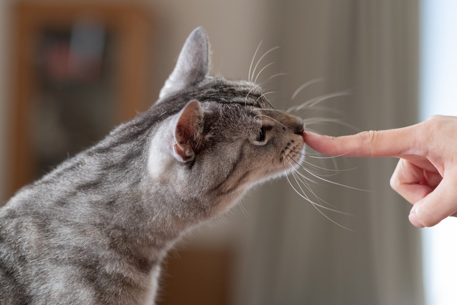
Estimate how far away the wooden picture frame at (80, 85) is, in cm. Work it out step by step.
Edge pixels: (19, 0), (19, 187)
Actual size ≈ 22.7 cm
Size in the image = 187 - 0 = 187 px
Focal length ≈ 1140 px
Distance = focal length · actual size / size in the image = 1140 · 22.7 / 187 = 138.4 cm
